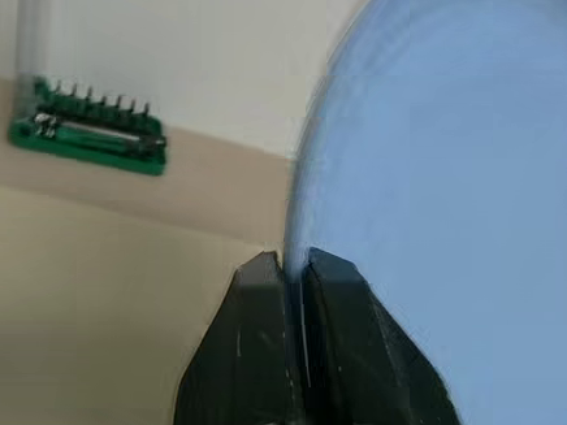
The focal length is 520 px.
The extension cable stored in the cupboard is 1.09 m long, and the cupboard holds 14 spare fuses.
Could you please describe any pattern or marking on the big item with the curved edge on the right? It looks plain, with no obvious pattern or marking.
What's the distance to the green-based tool holder at <89, 137> from the camera position, in inches? 20.8 in
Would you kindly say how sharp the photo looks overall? Somewhat soft and blurry.
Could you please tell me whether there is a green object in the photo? Yes, there is.
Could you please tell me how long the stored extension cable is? The extension cable is 1.09 m long.
